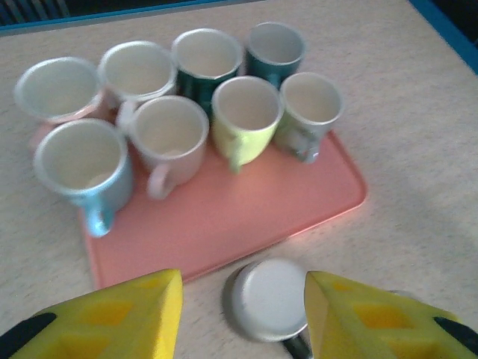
Splitting the picture with one vertical line so the white-based mug seen at (168, 129) and the yellow mug seen at (248, 108) land on different sides, which side gets the white-based mug seen at (168, 129): right or left?
Answer:
Left
Suppose a tracker confused the two and placed the white-based mug seen at (168, 129) at the yellow mug seen at (248, 108)'s location. In the image, is its error toward the right or left?
Answer:
Right
Is there more horizontal room between the handle seen at (161, 186) and the right edge of the photo than between it and the left edge?
Answer:
Yes
Drawing a vertical line through the handle seen at (161, 186), how many of the light-blue mug seen at (82, 162) and the handle seen at (161, 186) lie strictly to its left in the picture: one or none?
Answer:
One
